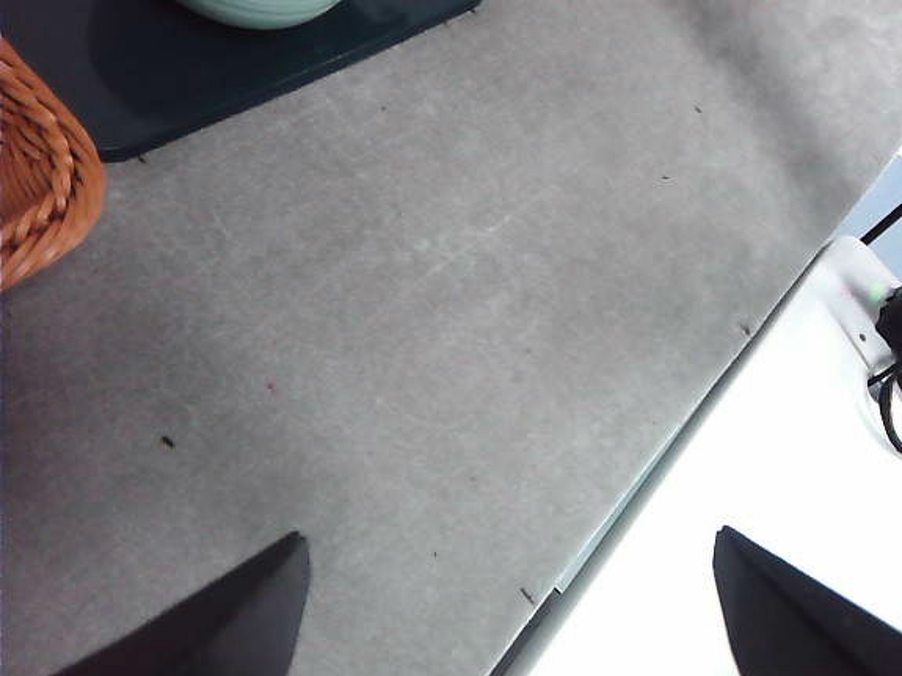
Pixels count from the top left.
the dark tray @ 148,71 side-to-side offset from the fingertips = 0.159 m to the left.
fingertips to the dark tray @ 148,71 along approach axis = 0.230 m.
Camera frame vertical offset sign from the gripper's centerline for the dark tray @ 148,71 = Up.
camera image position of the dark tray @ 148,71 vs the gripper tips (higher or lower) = Higher.
